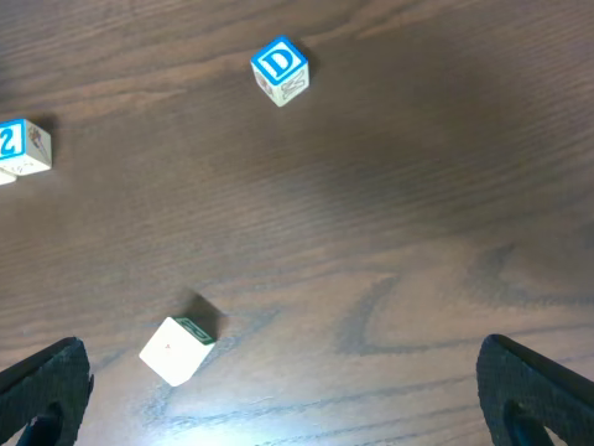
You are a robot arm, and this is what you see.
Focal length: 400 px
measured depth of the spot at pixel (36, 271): 11.3 in
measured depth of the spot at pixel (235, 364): 10.4 in
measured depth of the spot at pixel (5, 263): 11.5 in
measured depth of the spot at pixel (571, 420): 2.6 in
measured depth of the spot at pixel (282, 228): 11.1 in
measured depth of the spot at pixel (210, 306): 10.8 in
